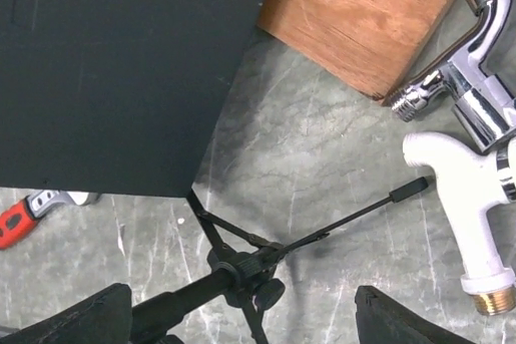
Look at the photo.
<question>Is the chrome tap seen at column 488, row 87 inside a full-height crop that spans from the image's left edge to the gripper?</question>
<answer>no</answer>
<question>Splitting the image down the middle, would the right piece hold more or less of the chrome tap seen at column 488, row 87 than the left piece?</question>
<answer>more</answer>
